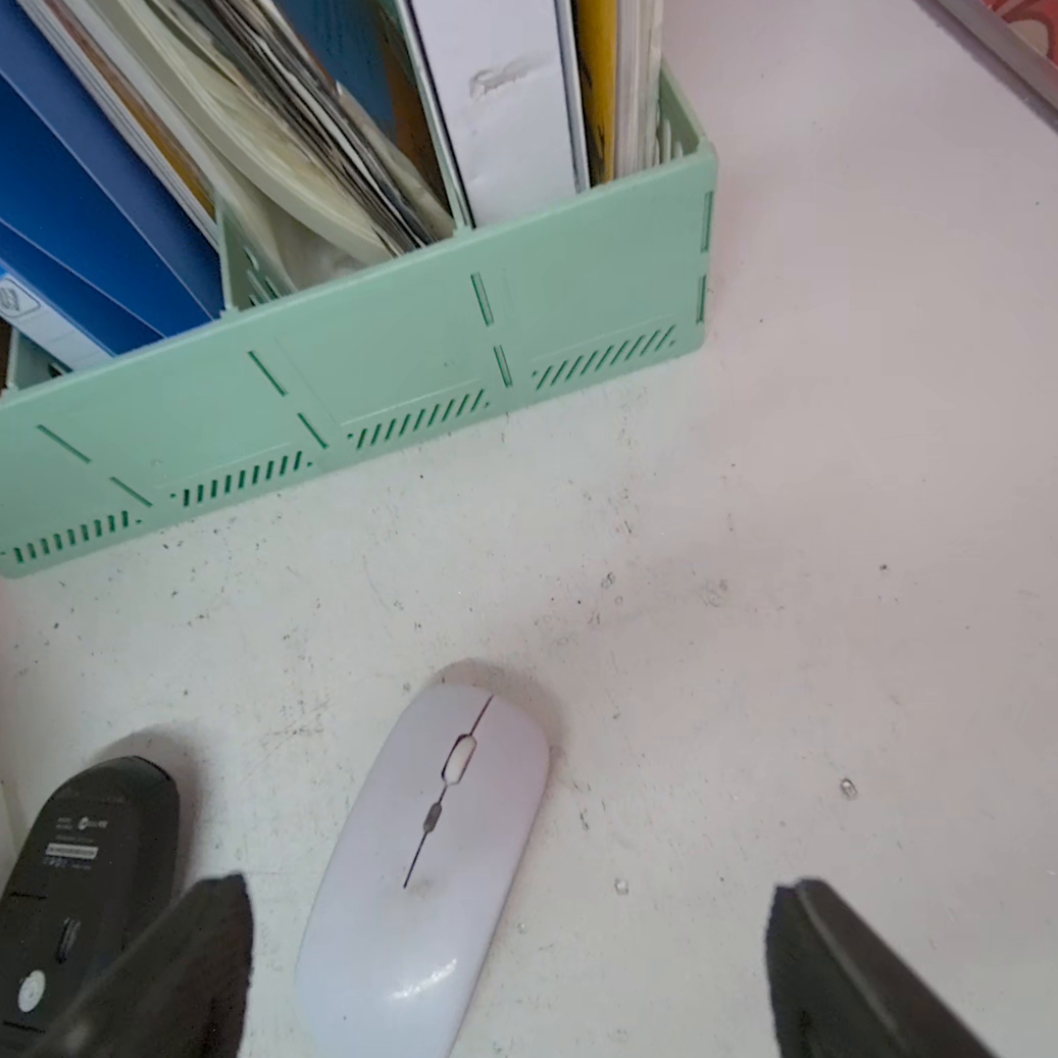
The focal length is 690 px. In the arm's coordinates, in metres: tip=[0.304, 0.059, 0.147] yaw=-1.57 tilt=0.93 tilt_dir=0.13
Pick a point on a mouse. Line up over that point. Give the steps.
Mouse: at (429, 848)
Going straight down, the gripper lands at: (601, 903)
Offset right in the image ≈ -0.051 m
Offset up in the image ≈ 0.014 m
Image right, in the arm's axes = (cos(yaw), sin(yaw)) = (cos(-1.57), sin(-1.57)) = (0.001, -1.000)
Image up, in the arm's axes = (-sin(yaw), cos(yaw)) = (1.000, 0.001)
Move = offset right × image right + offset up × image up = -0.051 × (0.001, -1.000) + 0.014 × (1.000, 0.001) = (0.014, 0.051) m
Goal = tip + move = (0.304, 0.059) + (0.014, 0.051) = (0.318, 0.110) m
Distance to move = √(0.014² + 0.051²) = 0.053 m
Lined up to begin with (within 0.02 m)? 0.053 ≥ 0.02, so no
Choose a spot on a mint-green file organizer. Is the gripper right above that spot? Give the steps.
Mint-green file organizer: at (531, 308)
Going straight down, the gripper lands at: (601, 903)
Offset right in the image ≈ -0.013 m
Offset up in the image ≈ 0.181 m
Image right, in the arm's axes = (cos(yaw), sin(yaw)) = (cos(-1.57), sin(-1.57)) = (0.001, -1.000)
Image up, in the arm's axes = (-sin(yaw), cos(yaw)) = (1.000, 0.001)
Move = offset right × image right + offset up × image up = -0.013 × (0.001, -1.000) + 0.181 × (1.000, 0.001) = (0.181, 0.013) m
Goal = tip + move = (0.304, 0.059) + (0.181, 0.013) = (0.485, 0.072) m
Distance to move = √(0.181² + 0.013²) = 0.181 m
Lined up (within 0.02 m)? 0.181 ≥ 0.02, so no
